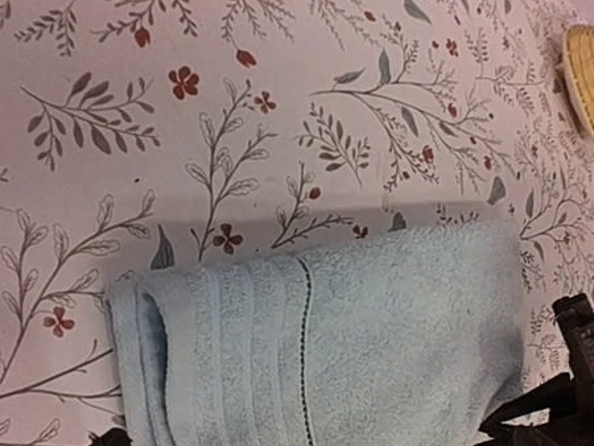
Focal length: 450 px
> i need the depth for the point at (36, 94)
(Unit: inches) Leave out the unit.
6.6
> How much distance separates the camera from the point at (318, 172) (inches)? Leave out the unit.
9.7
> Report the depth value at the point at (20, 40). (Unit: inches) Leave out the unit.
6.5
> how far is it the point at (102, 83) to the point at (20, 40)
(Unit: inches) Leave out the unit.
1.8
